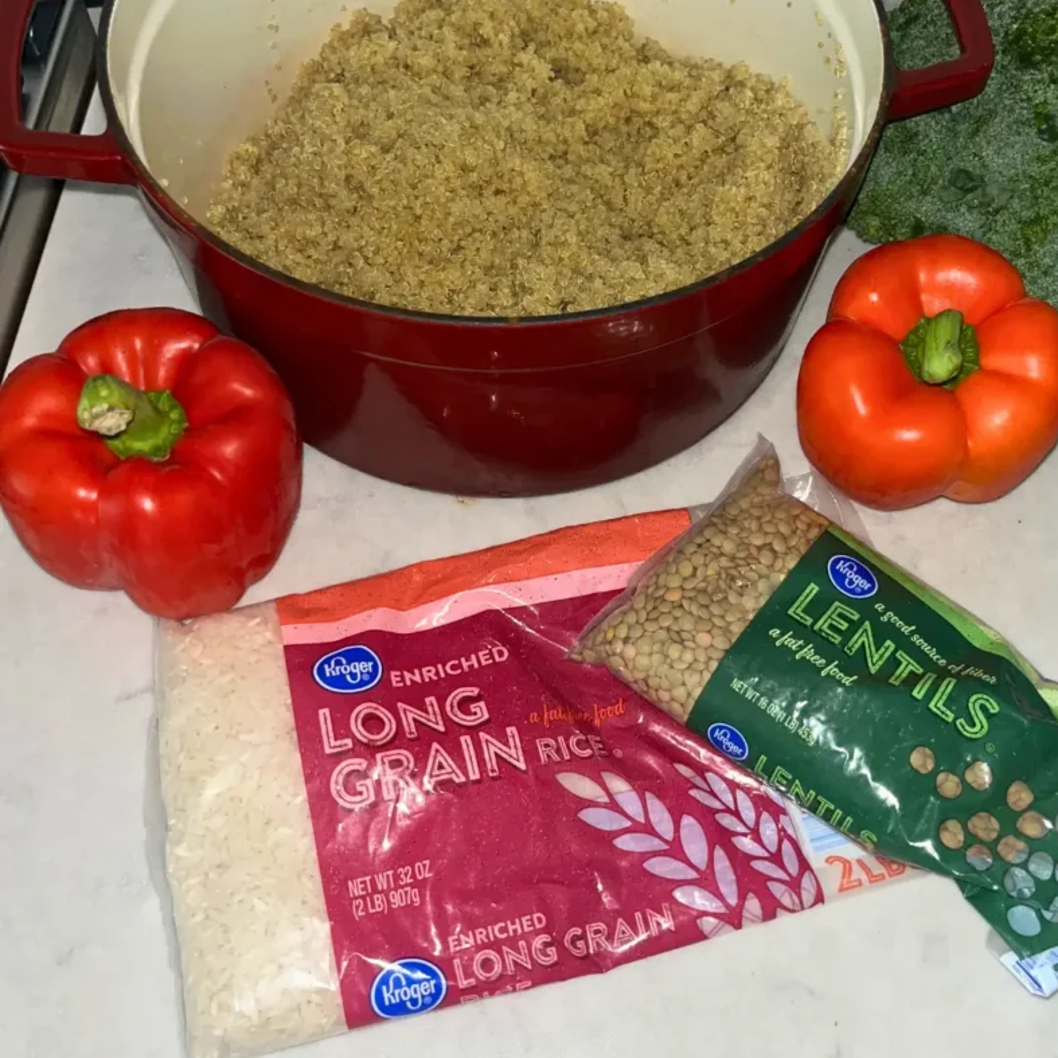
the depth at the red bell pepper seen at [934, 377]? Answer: 63.7 centimetres
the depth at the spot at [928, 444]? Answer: 63.1 centimetres
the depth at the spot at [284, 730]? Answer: 60.1 centimetres
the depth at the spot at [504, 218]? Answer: 66.2 centimetres
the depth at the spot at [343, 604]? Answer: 62.7 centimetres
